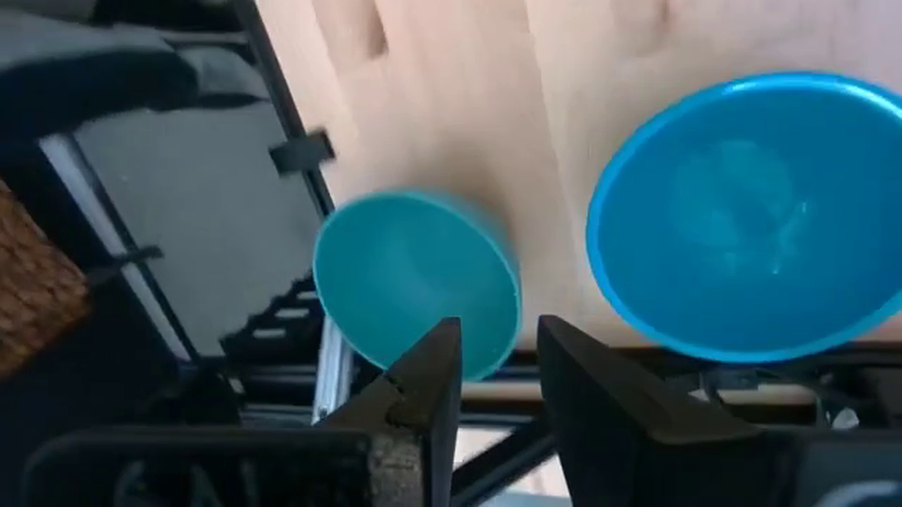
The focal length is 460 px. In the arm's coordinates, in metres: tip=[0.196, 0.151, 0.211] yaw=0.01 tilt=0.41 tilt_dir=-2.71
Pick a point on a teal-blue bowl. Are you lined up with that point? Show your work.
Teal-blue bowl: pixel (746, 211)
Where the gripper would land: (595, 126)
Gap right in the picture ~ 0.095 m
Gap up in the picture ~ -0.041 m
Picture right, in the arm's axes = (cos(yaw), sin(yaw)) = (cos(0.01), sin(0.01)) = (1.000, 0.010)
Picture up, in the arm's axes = (-sin(yaw), cos(yaw)) = (-0.010, 1.000)
Move = gap right * picture right + gap up * picture up = 0.095 * (1.000, 0.010) + (-0.041) * (-0.010, 1.000) = (0.095, -0.040) m
Target = tip + move = (0.196, 0.151) + (0.095, -0.040) = (0.291, 0.111) m
Distance to move = sqrt(0.095**2 + (-0.040)**2) = 0.103 m
Lined up (within 0.02 m)? 0.103 >= 0.02, so no
